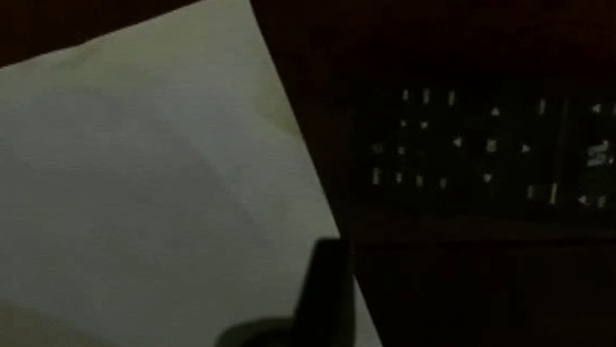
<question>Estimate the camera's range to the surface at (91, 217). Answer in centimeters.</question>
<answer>35.6 centimeters</answer>
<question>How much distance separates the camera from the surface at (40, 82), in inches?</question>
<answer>13.3 inches</answer>
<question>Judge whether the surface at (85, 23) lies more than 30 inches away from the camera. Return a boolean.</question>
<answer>false</answer>
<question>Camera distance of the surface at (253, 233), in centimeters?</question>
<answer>34.4 centimeters</answer>
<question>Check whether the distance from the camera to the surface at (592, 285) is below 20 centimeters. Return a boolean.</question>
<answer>false</answer>
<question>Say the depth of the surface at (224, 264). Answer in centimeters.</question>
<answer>35.2 centimeters</answer>
